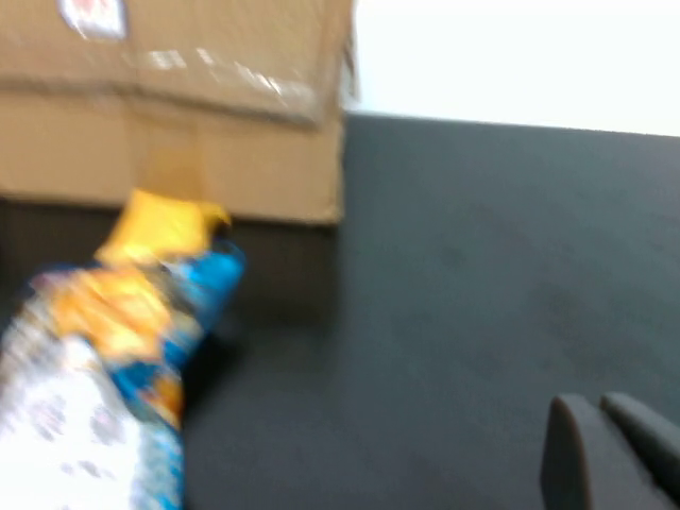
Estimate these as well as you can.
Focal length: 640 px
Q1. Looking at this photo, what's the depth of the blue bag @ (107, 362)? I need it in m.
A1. 0.326 metres, roughly.

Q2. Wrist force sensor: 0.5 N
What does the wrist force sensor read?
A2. The wrist force sensor reads 0.5 N.

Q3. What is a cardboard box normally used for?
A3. It is used for storing or shipping things.

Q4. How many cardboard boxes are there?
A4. There is one cardboard box.

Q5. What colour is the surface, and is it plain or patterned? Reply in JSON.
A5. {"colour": "dark grey", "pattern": "plain"}

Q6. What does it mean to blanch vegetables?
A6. Boil briefly, then cool in iced water

